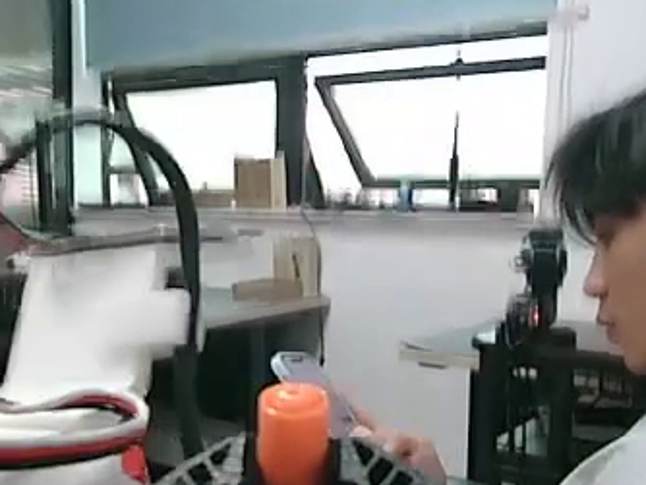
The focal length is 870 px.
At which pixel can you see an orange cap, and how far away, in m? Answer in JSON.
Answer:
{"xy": [294, 431], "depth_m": 0.127}

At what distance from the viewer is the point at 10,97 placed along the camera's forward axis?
3.143 meters

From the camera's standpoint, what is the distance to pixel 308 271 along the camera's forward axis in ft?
8.760

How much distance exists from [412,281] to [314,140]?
0.539 m

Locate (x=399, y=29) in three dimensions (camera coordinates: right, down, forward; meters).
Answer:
(0.207, -0.570, 2.394)

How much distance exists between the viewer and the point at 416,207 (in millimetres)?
2427

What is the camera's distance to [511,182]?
2.256m

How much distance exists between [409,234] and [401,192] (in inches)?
4.81

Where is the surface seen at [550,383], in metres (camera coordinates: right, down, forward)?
(0.356, 0.221, 1.336)

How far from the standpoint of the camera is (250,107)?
9.303ft

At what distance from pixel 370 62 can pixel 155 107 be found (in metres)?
0.927

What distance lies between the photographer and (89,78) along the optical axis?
315.2 centimetres

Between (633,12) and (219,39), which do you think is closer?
(633,12)

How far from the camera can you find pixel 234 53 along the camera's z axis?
9.012ft

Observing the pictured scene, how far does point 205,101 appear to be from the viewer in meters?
2.955

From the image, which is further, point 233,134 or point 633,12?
point 233,134

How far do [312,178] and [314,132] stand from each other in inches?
5.43
